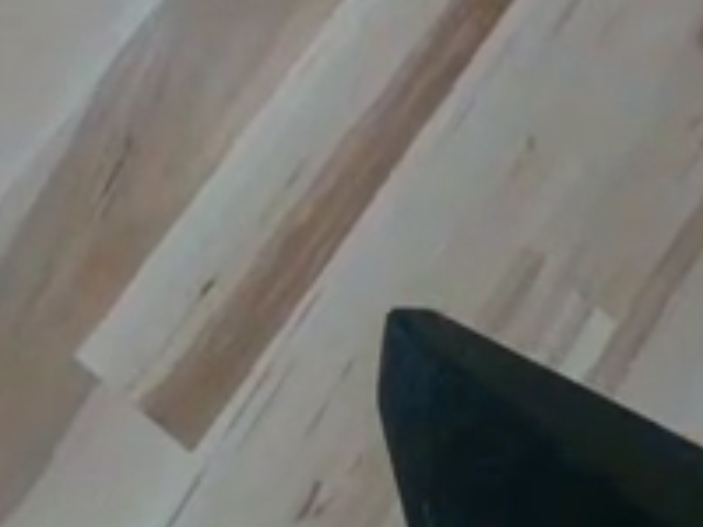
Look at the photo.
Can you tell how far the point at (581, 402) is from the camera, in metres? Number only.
0.094
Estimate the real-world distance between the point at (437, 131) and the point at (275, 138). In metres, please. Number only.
0.053
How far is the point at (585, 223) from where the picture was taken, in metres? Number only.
0.391
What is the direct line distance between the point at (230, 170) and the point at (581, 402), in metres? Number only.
0.257
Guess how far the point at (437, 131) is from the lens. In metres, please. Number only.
0.371
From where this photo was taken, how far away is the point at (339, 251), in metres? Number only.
0.356
